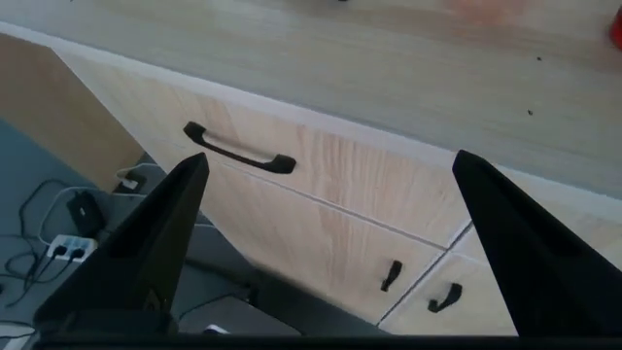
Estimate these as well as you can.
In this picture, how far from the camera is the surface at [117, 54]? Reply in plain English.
I'd estimate 11.6 inches.
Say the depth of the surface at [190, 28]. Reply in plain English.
I'd say 11.8 inches.
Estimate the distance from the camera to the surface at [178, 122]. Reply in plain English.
The surface at [178, 122] sits about 14.1 inches away.
